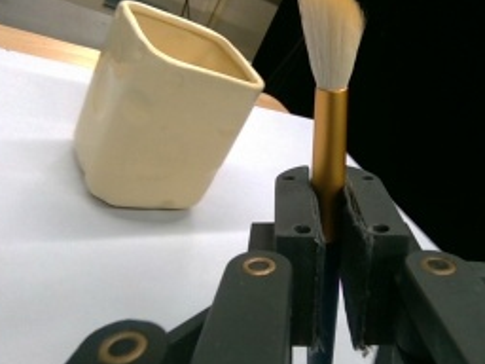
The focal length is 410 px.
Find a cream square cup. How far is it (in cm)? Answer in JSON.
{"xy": [175, 88], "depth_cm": 21.6}
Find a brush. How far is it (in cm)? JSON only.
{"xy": [330, 59], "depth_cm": 7.8}
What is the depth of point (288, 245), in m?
0.078
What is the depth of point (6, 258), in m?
0.197
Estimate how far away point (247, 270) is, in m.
0.069
